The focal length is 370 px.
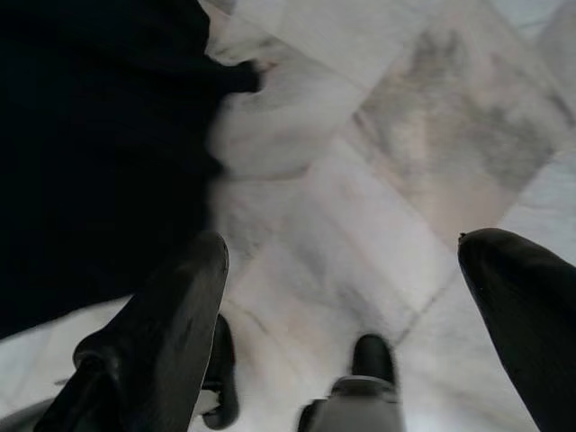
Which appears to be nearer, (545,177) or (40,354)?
(545,177)

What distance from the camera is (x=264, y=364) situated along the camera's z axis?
25.43 inches

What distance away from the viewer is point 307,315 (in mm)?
643

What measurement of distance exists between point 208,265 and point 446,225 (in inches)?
24.02

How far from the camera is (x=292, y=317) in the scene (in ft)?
2.126

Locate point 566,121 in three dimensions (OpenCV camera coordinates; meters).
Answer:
(0.469, -0.150, 0.606)

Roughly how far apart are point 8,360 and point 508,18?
47.73 inches

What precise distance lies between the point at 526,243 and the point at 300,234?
0.588 m

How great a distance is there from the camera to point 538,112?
617mm

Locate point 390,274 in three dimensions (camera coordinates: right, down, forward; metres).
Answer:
(0.177, 0.109, 0.624)

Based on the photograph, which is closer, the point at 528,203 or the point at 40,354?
the point at 528,203

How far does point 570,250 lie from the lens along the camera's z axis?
1.890ft

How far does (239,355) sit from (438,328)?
35.1 centimetres

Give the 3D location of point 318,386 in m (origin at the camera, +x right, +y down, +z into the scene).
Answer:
(0.052, 0.304, 0.622)

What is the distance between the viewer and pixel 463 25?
0.668 metres

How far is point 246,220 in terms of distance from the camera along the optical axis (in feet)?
2.280

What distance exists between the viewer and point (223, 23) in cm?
78.6

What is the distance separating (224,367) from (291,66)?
0.588 meters

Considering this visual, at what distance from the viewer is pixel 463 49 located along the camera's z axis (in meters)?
0.660

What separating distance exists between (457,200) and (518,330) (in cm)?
59.8
